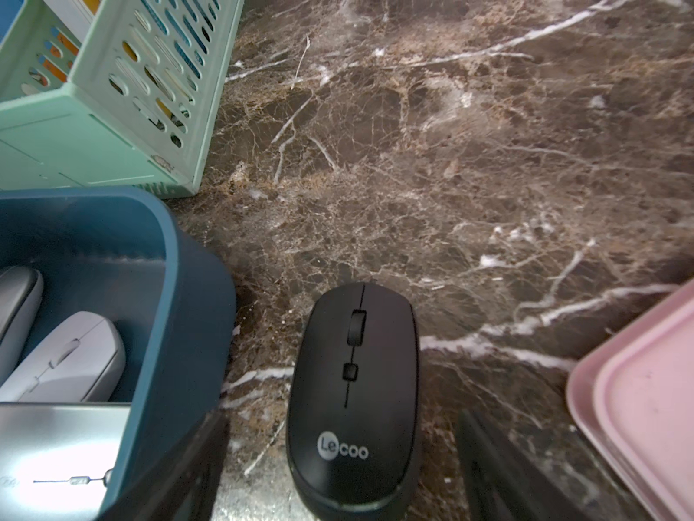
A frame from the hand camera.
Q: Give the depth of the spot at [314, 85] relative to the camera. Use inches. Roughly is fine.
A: 9
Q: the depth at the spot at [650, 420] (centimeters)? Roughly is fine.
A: 10
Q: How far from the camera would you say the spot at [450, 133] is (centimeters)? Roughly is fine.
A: 18
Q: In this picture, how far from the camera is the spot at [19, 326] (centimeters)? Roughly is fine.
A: 20
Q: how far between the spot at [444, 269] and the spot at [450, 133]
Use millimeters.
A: 83
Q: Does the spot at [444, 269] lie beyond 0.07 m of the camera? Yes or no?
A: Yes
